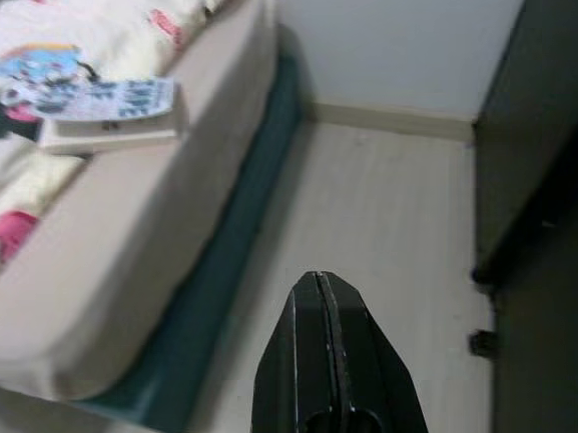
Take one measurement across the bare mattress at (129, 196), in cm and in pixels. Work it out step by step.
Real size ≈ 22.2 cm
Opposite edges: (88, 163), (199, 253)
Apparent size = √((199 − 88)² + (253 − 163)²) = 143 px
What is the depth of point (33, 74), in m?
0.687
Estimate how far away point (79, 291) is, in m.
0.509
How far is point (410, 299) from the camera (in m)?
0.879
